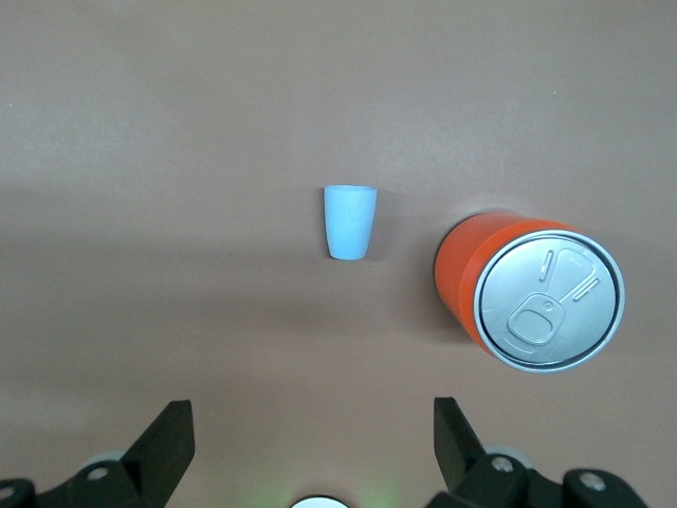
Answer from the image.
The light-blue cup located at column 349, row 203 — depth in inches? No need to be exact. Approx. 23 in.
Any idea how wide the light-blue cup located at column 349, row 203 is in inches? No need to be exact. Approx. 3 in.
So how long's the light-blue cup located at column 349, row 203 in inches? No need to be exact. Approx. 4 in.
